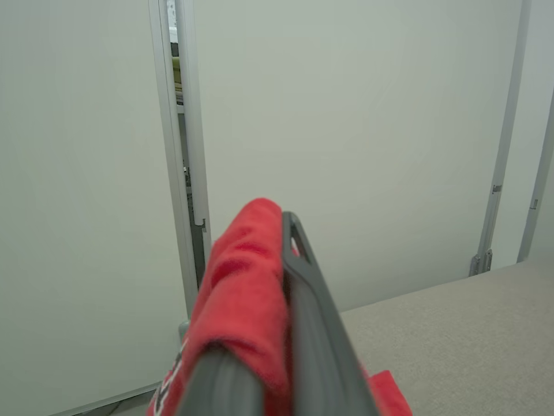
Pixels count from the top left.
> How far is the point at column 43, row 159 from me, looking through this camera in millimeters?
About 502 mm
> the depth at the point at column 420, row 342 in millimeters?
About 451 mm
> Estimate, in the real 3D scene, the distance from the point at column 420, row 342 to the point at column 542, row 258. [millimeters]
About 561 mm
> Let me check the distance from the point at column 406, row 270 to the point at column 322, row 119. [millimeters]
About 643 mm
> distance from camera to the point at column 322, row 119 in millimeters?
About 691 mm
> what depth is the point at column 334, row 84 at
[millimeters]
About 675 mm
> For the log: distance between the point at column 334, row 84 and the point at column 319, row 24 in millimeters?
About 133 mm
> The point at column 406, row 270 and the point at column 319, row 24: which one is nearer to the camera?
The point at column 319, row 24
